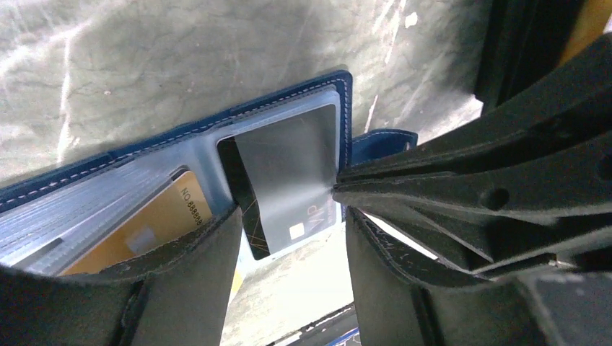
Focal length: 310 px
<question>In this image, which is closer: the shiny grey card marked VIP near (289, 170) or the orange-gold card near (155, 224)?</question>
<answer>orange-gold card</answer>
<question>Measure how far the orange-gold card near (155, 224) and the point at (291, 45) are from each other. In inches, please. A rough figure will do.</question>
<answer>3</answer>
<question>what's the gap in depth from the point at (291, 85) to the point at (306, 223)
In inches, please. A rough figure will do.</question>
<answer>2</answer>
